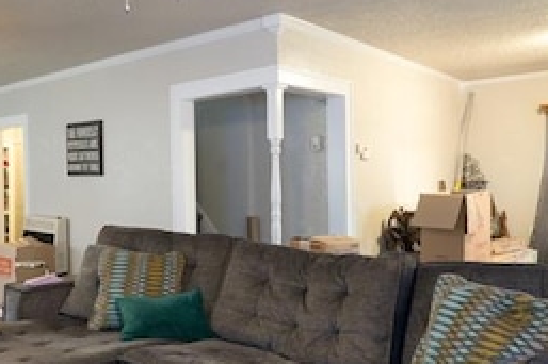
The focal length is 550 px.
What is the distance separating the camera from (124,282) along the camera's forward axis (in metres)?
3.04

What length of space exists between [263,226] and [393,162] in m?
1.36

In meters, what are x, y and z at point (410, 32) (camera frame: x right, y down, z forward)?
(1.02, -1.19, 4.72)

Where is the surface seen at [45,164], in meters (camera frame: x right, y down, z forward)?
(-2.52, -0.19, 5.71)

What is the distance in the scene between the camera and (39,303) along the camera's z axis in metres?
3.16

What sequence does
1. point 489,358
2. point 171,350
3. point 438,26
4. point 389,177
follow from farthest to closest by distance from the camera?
point 389,177
point 438,26
point 171,350
point 489,358

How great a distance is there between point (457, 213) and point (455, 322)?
241 centimetres

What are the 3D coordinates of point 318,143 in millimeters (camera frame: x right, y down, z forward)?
(335, -337, 5044)

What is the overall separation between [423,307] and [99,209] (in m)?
3.62

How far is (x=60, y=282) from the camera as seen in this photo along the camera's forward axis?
332cm

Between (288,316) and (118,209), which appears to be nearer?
(288,316)

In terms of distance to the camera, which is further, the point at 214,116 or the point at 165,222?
the point at 214,116

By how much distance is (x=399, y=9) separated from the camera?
13.4 ft

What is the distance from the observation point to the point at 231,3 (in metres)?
3.71

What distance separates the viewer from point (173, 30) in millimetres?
4282

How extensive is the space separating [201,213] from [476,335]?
14.0 feet

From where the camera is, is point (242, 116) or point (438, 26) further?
point (242, 116)

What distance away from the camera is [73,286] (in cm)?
330

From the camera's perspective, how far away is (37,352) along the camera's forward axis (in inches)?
97.2

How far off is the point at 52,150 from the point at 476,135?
4.95 meters

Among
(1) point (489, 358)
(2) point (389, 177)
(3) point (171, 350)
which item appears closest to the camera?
(1) point (489, 358)

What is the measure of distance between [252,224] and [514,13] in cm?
276

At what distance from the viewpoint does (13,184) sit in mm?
7459
